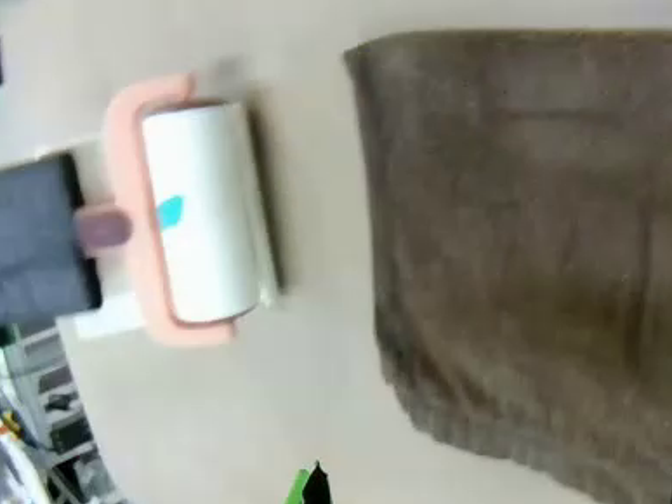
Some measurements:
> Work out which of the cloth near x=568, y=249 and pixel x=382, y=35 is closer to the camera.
The cloth near x=568, y=249
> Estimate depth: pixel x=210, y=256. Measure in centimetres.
Approx. 29.2cm
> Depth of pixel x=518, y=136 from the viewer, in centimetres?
Approx. 20.5cm
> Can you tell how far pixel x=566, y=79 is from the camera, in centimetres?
Approx. 18.6cm
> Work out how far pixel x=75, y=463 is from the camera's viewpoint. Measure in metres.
Approx. 2.069m
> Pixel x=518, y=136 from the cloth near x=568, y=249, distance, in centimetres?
Approx. 4.1cm
